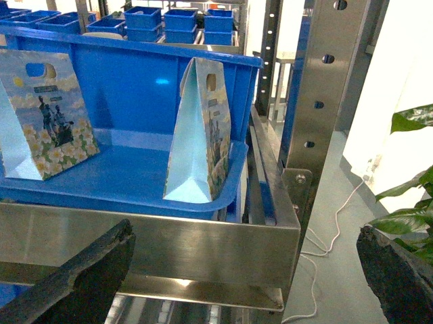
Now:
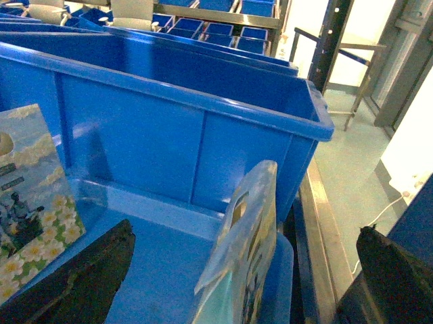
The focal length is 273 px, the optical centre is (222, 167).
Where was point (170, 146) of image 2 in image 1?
[156, 90]
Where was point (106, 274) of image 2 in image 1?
on the gripper
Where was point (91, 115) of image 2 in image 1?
[97, 74]
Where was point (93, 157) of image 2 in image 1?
[99, 110]
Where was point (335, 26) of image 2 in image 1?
[273, 27]
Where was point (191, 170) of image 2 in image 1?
[172, 106]
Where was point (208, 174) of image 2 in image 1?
hidden
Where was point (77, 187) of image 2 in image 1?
hidden
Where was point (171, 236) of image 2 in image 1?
[162, 154]
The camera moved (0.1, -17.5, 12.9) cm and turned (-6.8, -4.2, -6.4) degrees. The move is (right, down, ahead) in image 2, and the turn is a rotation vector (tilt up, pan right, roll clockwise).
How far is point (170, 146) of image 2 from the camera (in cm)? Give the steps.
Match in image 1: (156, 90)
Lens distortion: small
Corrected for the turn = (156, 90) rotated by (6.8, 4.2, 6.4) degrees = (185, 49)
Parallax in y = 49 - 146 = -97 px
Pixels from centre = 49 - 167 = -118 px
Depth = (focal length * move down - pixels from centre * move ahead) / parallax = (273 * (-17.5) - (-118) * 12.9) / (-97) = (-4777.5 - (-1522.2)) / (-97) = -3255.3 / (-97) = 33.6 cm
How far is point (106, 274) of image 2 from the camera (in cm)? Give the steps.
Match in image 1: it moves with the camera, so can't triangulate
Depth ≈ 8.0 cm
